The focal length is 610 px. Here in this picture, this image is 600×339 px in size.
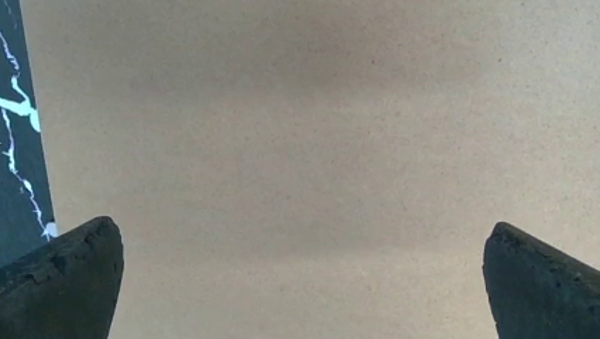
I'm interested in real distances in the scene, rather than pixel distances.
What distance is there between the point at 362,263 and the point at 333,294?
2.1cm

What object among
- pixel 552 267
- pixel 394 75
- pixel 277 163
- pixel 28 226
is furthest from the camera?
pixel 28 226

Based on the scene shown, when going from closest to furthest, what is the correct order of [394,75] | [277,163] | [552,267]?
[552,267]
[394,75]
[277,163]

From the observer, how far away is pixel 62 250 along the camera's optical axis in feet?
0.390

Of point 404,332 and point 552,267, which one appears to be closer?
point 552,267

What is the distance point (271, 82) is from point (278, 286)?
0.092m

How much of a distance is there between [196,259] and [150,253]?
20 mm

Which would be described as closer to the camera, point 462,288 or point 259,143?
point 259,143

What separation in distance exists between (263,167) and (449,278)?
8.8 cm

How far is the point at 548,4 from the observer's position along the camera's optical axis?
19.1 cm

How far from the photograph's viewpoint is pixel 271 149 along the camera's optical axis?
0.230 meters

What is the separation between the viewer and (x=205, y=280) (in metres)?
0.265

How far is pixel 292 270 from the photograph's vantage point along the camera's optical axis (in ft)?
0.840

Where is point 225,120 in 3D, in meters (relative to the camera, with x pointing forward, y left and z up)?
(0.226, 0.027, 0.018)

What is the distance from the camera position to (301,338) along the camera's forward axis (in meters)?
0.274

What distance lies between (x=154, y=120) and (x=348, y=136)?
7.3 cm

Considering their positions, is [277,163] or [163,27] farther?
[277,163]

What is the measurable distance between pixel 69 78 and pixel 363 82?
0.108m

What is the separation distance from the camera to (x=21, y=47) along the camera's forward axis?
0.223 m

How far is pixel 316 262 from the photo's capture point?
252mm

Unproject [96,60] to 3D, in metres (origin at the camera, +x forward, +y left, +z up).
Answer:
(0.222, 0.074, 0.040)

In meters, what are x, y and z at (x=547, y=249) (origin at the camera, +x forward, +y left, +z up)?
(0.117, -0.048, -0.015)

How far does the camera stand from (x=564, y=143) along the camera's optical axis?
0.213 meters
